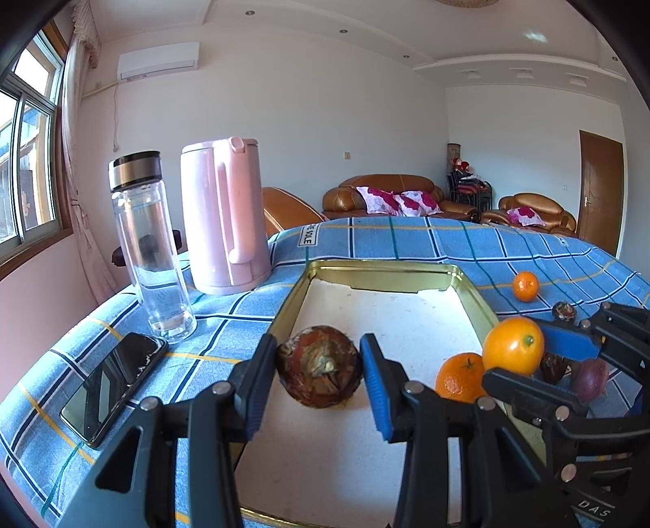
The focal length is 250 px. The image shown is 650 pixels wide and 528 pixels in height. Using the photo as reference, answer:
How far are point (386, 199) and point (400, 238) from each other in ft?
7.222

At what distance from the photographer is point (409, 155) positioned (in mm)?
3234

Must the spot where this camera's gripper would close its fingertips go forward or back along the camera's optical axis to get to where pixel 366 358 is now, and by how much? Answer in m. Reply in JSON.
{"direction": "back", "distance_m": 0.030}

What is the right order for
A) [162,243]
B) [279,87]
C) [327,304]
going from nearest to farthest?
[162,243], [327,304], [279,87]

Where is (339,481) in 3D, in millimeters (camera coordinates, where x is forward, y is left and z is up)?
(112, -13, -123)

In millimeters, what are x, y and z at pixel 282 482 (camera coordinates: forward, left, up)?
(112, 22, -124)

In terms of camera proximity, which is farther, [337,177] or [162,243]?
[337,177]

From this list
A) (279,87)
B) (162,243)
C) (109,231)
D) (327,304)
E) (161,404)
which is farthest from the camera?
(279,87)

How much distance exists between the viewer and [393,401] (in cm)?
7.1

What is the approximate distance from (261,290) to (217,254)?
8.2 centimetres

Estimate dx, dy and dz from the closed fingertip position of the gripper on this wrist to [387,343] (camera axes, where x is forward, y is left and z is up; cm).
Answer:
(10.0, -6.8, -3.0)

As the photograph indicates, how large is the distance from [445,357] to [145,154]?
35.4cm

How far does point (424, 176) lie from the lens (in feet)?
11.555

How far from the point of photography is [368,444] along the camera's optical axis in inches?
5.33

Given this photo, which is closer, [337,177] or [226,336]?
[226,336]

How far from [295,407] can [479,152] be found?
477.2 centimetres

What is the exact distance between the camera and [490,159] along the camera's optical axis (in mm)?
3122

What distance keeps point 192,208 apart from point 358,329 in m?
0.275

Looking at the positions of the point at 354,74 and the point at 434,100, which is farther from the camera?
the point at 434,100

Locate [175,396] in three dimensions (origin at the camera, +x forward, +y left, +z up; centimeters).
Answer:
(17.5, 12.6, -10.5)

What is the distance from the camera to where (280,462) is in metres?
0.125

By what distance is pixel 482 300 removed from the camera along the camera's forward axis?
8.11 inches

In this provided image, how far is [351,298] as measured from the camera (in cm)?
30.6

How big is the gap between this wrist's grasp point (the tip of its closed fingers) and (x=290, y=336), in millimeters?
116

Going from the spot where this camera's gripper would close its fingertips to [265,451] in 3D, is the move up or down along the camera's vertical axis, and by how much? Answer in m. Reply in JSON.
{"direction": "down", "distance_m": 0.080}

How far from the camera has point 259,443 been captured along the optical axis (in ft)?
0.451

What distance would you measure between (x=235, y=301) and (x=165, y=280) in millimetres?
108
